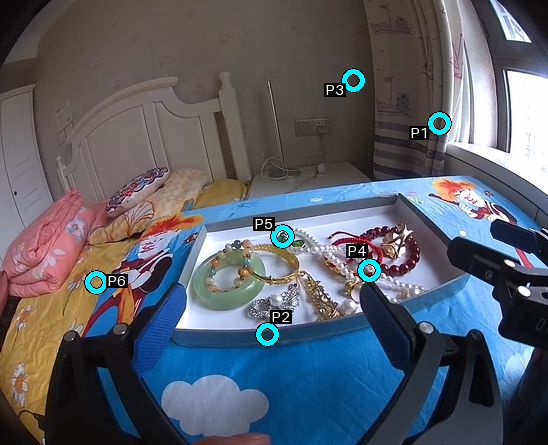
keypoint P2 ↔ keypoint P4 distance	11.4 cm.
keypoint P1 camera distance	42.8 cm.
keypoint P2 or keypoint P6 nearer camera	Keypoint P2.
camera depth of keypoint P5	26.8 cm.
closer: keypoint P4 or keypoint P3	Keypoint P4.
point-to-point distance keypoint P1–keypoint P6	118.4 cm.
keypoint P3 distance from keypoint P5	100.6 cm.
